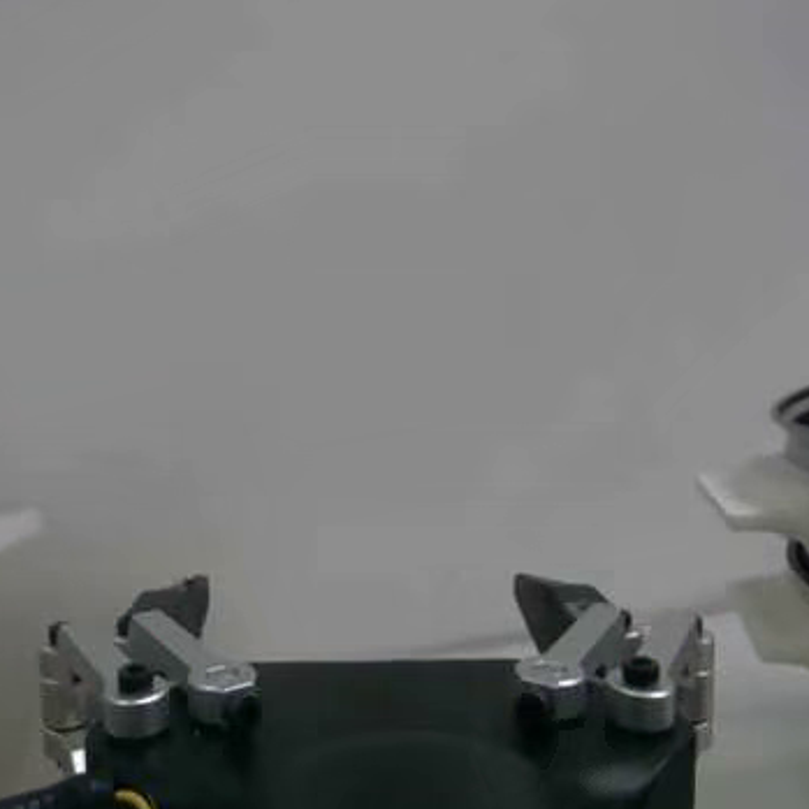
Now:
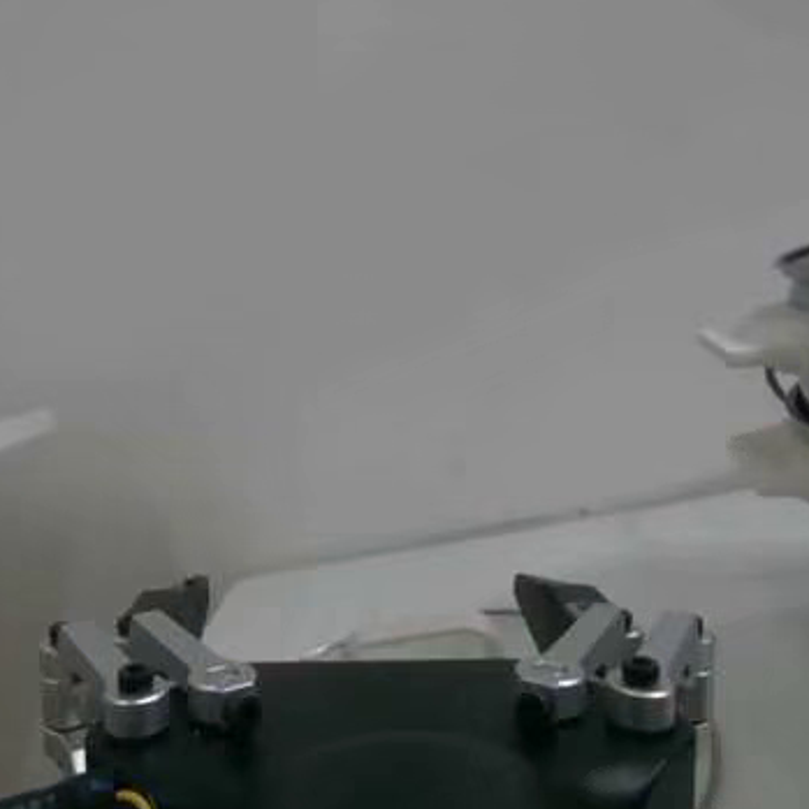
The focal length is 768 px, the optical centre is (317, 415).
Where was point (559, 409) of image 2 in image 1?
[554, 520]
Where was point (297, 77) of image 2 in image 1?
[298, 188]
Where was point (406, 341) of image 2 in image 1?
[400, 448]
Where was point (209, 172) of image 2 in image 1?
[208, 276]
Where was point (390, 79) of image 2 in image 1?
[388, 193]
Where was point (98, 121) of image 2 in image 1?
[100, 223]
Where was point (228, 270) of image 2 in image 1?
[223, 371]
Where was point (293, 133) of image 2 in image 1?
[292, 241]
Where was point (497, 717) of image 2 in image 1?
on the gripper
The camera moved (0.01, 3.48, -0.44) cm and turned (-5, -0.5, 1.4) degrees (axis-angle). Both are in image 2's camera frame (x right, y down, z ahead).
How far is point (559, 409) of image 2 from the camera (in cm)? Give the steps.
In image 1: (554, 520)
Lens distortion: small
Corrected for the turn = (554, 520) rotated by (5, 0.5, -1.4) degrees = (561, 447)
Disparity in y = 447 - 409 = 38 px
Pixels from centre = 447 - 415 = 32 px
Depth = (focal length * move down - pixels from centre * move ahead) / disparity = (768 * 3.48 - 32 * (-0.44)) / 38 = (2672.64 - (-14.08)) / 38 = 2686.72 / 38 = 70.7 cm
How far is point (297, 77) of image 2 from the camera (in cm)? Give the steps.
In image 1: (298, 188)
Lens distortion: small
Corrected for the turn = (298, 188) rotated by (5, 0.5, -1.4) degrees = (298, 114)
Disparity in y = 114 - 77 = 37 px
Pixels from centre = 114 - 415 = -301 px
Depth = (focal length * move down - pixels from centre * move ahead) / disparity = (768 * 3.48 - (-301) * (-0.44)) / 37 = (2672.64 - 132.44) / 37 = 2540.2 / 37 = 68.7 cm
